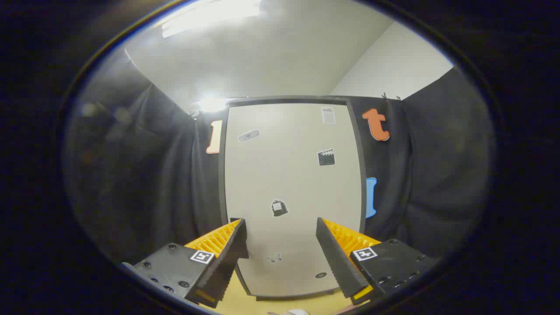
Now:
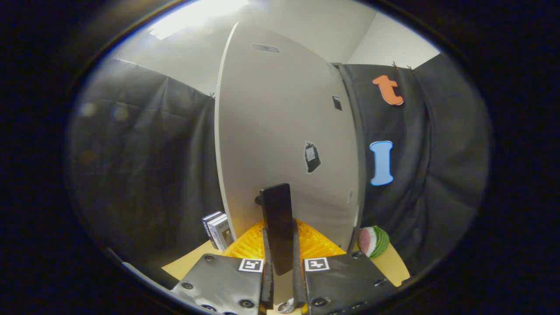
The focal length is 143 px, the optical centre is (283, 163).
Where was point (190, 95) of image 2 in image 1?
[169, 111]
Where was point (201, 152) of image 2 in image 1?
[174, 177]
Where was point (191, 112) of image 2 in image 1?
[167, 131]
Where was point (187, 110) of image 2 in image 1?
[163, 128]
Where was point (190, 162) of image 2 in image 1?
[163, 187]
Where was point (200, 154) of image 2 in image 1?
[174, 179]
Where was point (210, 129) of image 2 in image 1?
[186, 152]
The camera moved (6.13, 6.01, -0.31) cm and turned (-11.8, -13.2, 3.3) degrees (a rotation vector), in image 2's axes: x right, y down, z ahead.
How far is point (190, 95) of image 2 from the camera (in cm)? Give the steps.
Same point in image 1: (169, 111)
Lens distortion: too large to triangulate
Depth: about 81.2 cm
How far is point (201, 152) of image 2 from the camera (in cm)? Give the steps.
Same point in image 1: (174, 177)
Lens distortion: too large to triangulate
Depth: about 93.1 cm
